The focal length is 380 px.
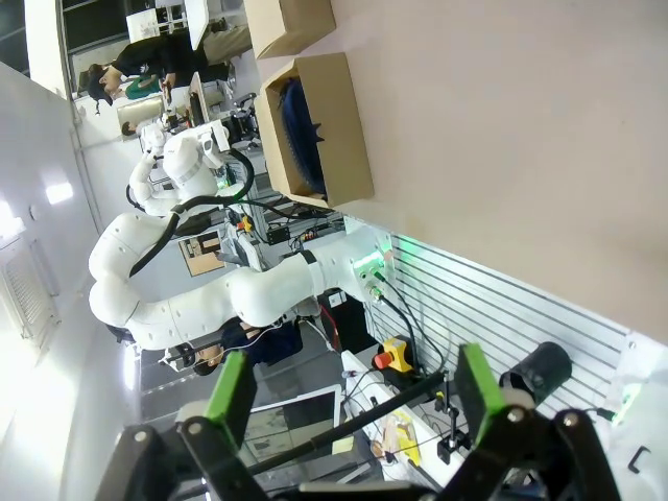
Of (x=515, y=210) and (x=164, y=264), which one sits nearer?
(x=515, y=210)

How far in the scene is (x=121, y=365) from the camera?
384.2 centimetres

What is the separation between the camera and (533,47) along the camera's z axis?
0.262 m

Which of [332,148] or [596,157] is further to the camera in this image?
[332,148]

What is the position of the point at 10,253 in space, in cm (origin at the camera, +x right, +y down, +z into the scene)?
(-257.1, -3.5, 219.0)

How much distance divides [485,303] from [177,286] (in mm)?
5266

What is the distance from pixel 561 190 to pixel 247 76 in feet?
14.169

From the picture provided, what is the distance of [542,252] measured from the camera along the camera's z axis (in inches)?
13.42

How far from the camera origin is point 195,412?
0.101m

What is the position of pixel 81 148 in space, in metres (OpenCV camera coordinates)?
(-4.114, -1.769, 4.971)

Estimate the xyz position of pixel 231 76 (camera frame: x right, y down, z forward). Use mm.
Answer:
(-1397, -2435, 4534)

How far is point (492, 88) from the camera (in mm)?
326

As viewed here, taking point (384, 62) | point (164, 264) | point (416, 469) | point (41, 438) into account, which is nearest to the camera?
point (384, 62)

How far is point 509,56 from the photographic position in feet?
0.951

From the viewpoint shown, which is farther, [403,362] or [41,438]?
[41,438]

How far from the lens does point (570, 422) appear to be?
8.5cm

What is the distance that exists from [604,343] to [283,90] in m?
0.685

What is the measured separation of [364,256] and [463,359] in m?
0.792

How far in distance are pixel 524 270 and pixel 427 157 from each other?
0.189 m

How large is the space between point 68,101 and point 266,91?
618.5 cm

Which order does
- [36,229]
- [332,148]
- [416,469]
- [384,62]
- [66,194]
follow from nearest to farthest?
1. [384,62]
2. [332,148]
3. [416,469]
4. [36,229]
5. [66,194]

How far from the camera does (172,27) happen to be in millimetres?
4307

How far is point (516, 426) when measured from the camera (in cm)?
8.7
